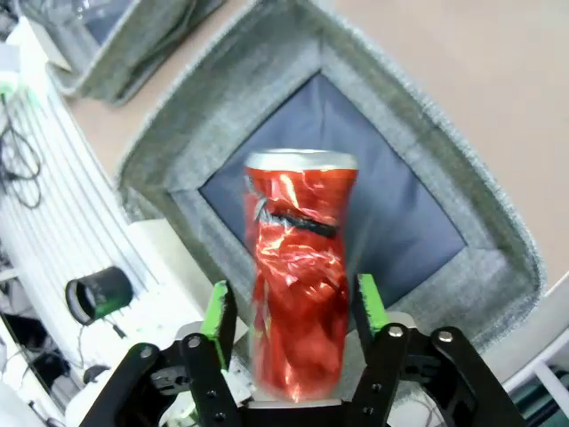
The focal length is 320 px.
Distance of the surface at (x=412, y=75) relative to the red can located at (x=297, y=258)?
224 millimeters.

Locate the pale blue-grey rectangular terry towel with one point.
I don't see the pale blue-grey rectangular terry towel anywhere in the frame.

